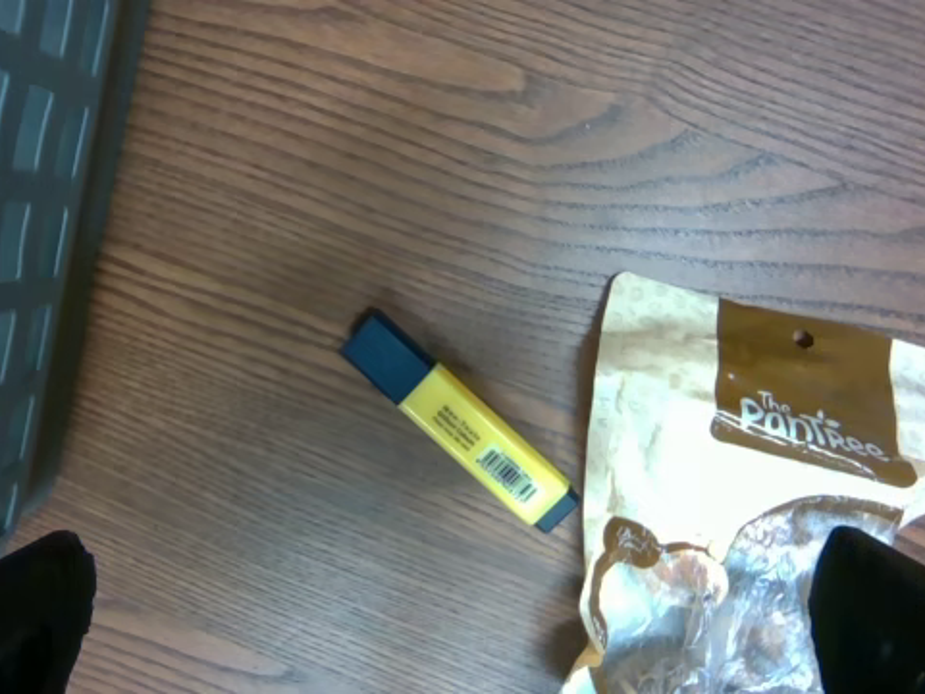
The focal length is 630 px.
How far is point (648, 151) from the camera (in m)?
0.248
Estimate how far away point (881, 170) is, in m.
0.241
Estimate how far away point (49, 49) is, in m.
0.185
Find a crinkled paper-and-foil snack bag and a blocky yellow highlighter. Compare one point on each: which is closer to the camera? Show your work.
Crinkled paper-and-foil snack bag: at (789, 427), depth ≈ 22.4 cm
Blocky yellow highlighter: at (394, 363), depth ≈ 25.1 cm
Comparison: 22.4 < 25.1
Answer: crinkled paper-and-foil snack bag
